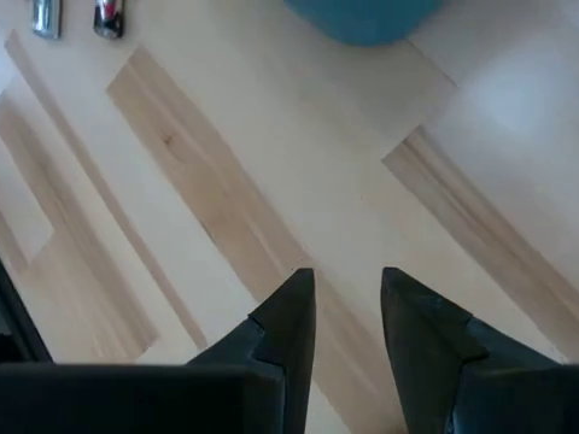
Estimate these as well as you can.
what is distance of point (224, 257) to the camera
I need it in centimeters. 20.3
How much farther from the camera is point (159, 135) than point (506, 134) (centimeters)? 7.3
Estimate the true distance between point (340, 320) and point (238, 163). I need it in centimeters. 9.2
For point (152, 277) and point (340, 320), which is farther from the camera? point (152, 277)
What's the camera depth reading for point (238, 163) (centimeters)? 20.2
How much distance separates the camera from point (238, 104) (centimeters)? 20.3
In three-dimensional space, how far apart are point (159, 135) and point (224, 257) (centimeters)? 8.0
